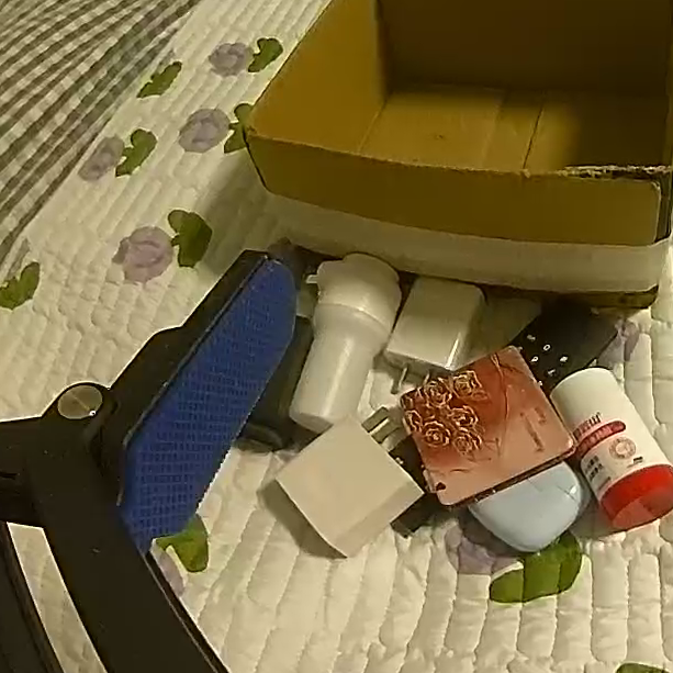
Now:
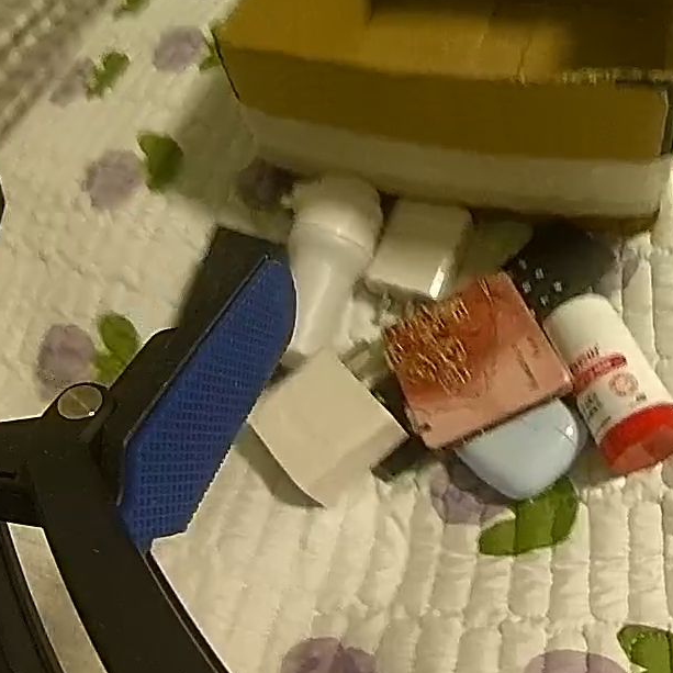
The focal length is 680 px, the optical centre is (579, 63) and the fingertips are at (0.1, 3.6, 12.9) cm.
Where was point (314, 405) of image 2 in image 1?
[338, 465]
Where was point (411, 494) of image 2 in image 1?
[427, 548]
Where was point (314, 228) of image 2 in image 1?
[337, 307]
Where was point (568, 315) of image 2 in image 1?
[573, 386]
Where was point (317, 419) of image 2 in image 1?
[341, 478]
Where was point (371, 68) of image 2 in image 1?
[389, 160]
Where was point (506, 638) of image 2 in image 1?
out of view
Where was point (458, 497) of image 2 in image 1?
[471, 551]
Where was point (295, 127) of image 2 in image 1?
[319, 212]
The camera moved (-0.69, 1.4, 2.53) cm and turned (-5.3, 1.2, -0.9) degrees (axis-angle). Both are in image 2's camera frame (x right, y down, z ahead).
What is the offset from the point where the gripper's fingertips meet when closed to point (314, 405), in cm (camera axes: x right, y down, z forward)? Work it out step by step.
In image 1: (338, 465)
Lens distortion: too large to triangulate
Depth by eye ≈ 23.4 cm
Right of the camera ≈ -10.7 cm
Down from the camera ≈ 13.8 cm
From the fingertips = (right, down, depth) - fingertips = (-10.7, 13.8, 23.4) - (0.1, 3.6, 12.9) = (-10.8, 10.2, 10.5) cm
Would closing now pinch that exact spot? no
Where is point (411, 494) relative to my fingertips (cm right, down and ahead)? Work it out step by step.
In image 1: (427, 548)
Lens distortion: too large to triangulate
Depth by eye ≈ 23.2 cm
Right of the camera ≈ -6.9 cm
Down from the camera ≈ 17.7 cm
From the fingertips = (right, down, depth) - fingertips = (-6.9, 17.7, 23.2) - (0.1, 3.6, 12.9) = (-7.0, 14.1, 10.3) cm
Would closing now pinch that exact spot? no
